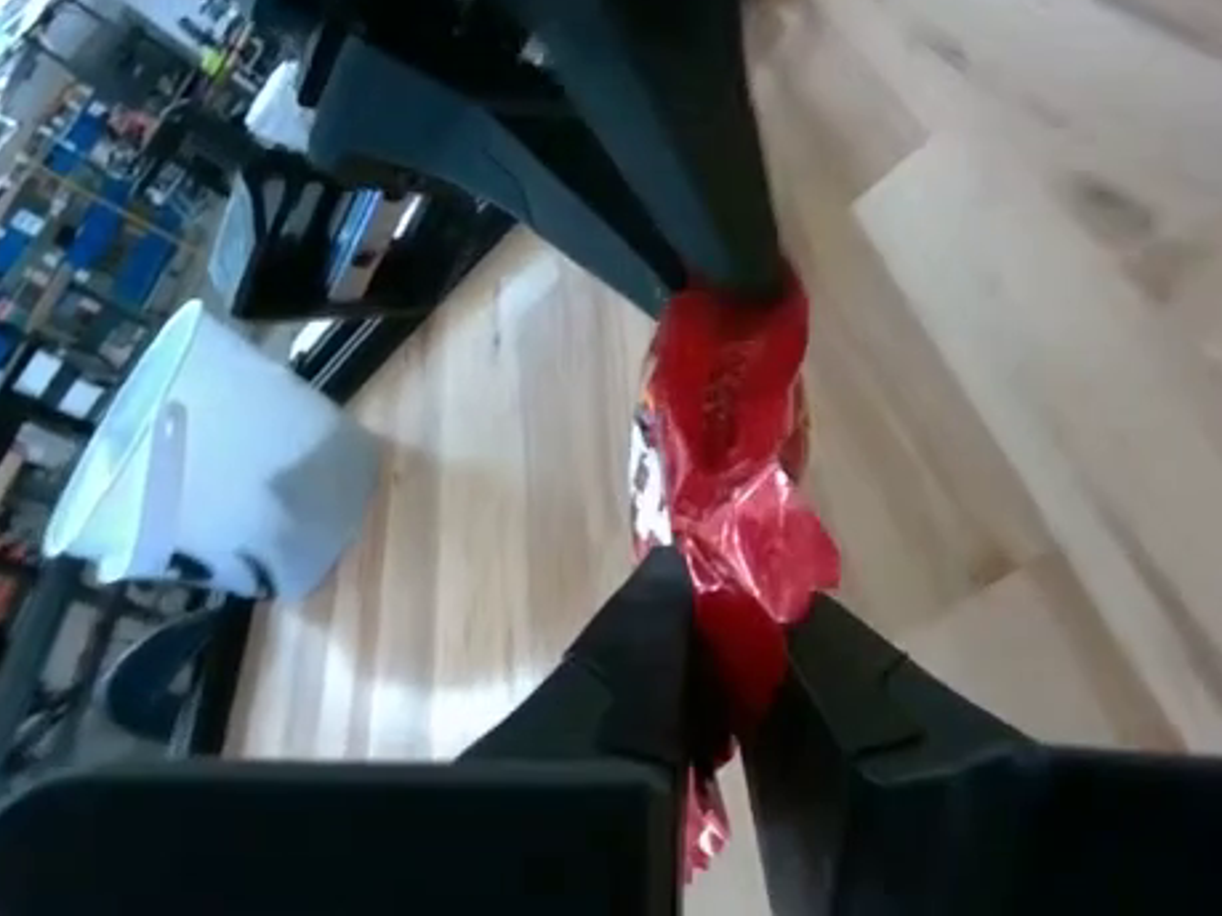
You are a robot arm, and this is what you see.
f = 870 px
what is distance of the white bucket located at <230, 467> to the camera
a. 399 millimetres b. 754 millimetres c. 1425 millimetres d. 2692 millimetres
a
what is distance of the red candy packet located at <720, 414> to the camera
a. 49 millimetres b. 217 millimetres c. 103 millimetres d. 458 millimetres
c
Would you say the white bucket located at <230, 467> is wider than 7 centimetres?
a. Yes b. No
a
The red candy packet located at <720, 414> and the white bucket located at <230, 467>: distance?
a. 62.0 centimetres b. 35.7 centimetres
b
